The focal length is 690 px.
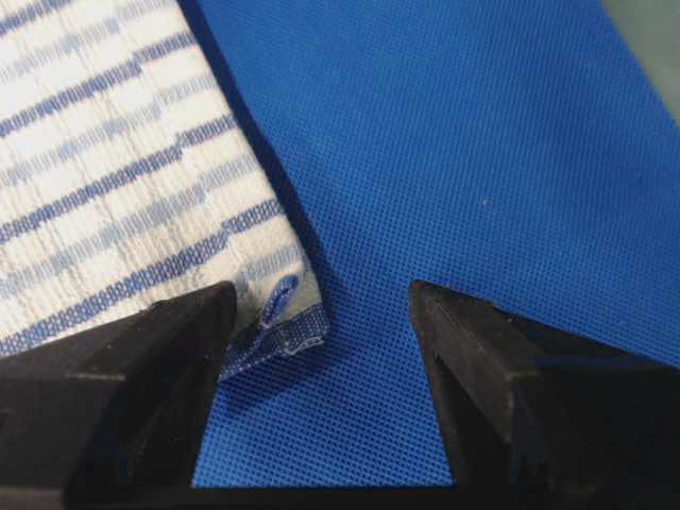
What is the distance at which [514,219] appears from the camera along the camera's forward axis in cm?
19.1

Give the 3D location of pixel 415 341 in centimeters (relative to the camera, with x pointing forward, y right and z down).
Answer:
(17.9, 2.1, 2.0)

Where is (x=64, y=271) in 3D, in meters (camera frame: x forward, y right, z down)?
(0.174, -0.068, 0.002)

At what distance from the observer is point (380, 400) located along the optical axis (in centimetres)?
17.5

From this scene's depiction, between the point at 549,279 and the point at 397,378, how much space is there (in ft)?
0.165

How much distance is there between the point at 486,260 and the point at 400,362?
3.7 centimetres

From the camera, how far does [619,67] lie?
0.679 ft

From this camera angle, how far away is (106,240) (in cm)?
17.7

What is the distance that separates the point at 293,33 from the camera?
199mm

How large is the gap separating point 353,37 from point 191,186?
0.065 metres

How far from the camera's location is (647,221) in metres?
0.195

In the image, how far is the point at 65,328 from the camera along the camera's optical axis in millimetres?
171

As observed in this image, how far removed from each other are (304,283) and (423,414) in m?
0.045

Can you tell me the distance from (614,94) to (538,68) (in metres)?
0.024

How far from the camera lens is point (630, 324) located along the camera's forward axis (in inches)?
7.35

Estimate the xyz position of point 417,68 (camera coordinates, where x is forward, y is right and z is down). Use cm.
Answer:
(20.0, 2.4, -5.7)

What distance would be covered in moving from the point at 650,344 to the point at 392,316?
0.071 m

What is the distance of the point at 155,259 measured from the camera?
0.177m
